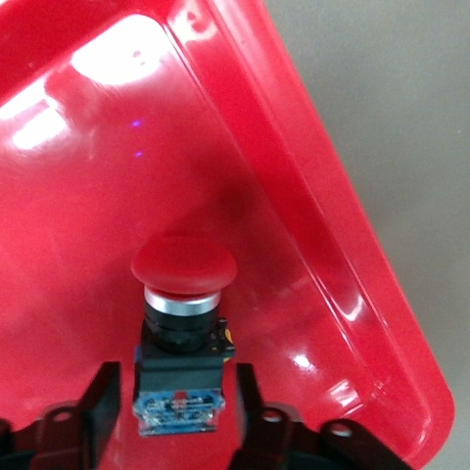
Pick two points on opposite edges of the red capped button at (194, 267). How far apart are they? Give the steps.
Physical size ≈ 3.7 cm
Opposite edges: (132, 260), (236, 272)
Size in the image = √((236 - 132)² + (272 - 260)²) = 105 px
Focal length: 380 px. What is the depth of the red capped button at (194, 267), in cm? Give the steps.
Depth = focal length × physical size / size in the image = 380 × 3.7 / 105 = 13.4 cm
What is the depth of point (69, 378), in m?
0.171
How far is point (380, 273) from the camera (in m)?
0.144
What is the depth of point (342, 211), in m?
0.133
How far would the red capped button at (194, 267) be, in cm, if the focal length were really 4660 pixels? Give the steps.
Depth = focal length × physical size / size in the image = 4660 × 3.7 / 105 = 164.2 cm
